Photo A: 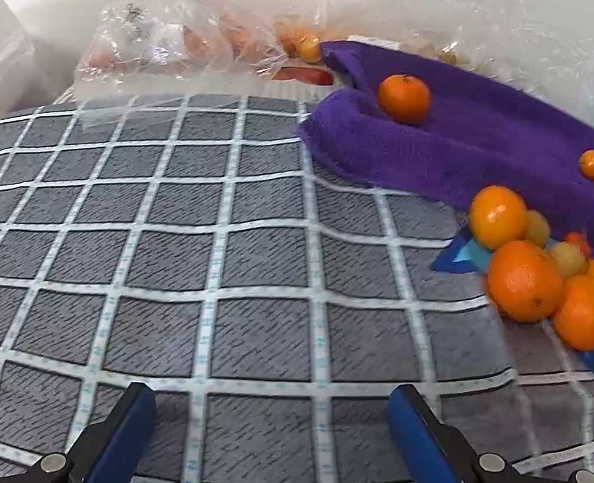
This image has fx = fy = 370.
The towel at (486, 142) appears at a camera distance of 0.27 meters.
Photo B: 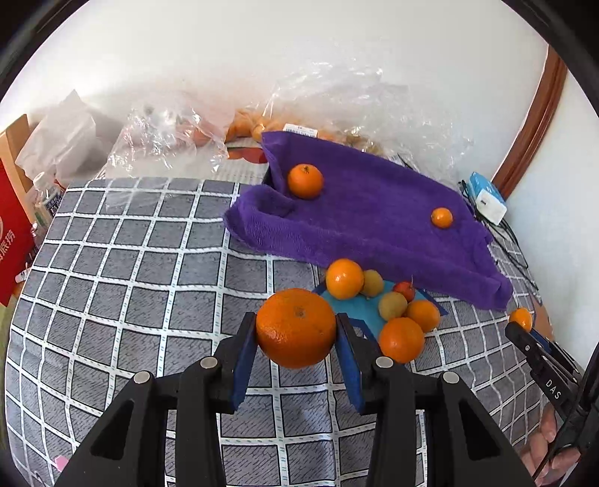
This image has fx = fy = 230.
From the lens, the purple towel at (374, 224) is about 0.27 meters away.
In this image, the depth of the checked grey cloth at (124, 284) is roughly 0.16 meters.
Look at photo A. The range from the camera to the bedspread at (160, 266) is 0.15 meters.
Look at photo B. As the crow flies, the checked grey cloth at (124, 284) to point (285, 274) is 0.15 meters.
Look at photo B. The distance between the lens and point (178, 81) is 0.31 meters.
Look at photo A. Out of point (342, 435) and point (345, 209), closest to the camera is point (342, 435).
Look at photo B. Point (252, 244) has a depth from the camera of 0.21 meters.
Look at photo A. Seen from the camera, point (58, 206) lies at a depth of 0.17 meters.
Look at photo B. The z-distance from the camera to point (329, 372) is 0.16 meters.
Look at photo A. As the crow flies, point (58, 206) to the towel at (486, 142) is 0.31 meters.
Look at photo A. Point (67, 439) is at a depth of 0.09 meters.
